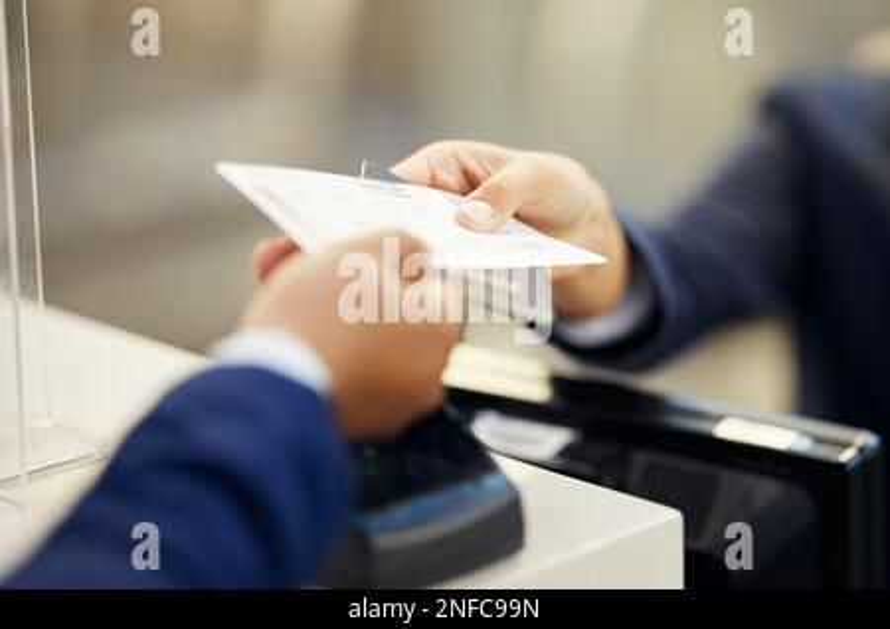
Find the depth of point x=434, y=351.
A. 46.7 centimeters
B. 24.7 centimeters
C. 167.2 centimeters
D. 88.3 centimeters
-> D
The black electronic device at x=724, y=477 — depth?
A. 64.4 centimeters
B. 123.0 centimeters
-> B
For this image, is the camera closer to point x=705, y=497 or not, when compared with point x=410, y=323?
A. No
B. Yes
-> A
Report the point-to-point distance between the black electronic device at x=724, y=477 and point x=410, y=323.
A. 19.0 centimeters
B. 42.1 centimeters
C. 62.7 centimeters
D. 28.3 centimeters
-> B
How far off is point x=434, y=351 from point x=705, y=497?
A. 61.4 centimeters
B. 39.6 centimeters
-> B
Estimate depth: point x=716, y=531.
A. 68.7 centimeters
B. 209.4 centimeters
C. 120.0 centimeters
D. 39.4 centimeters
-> C
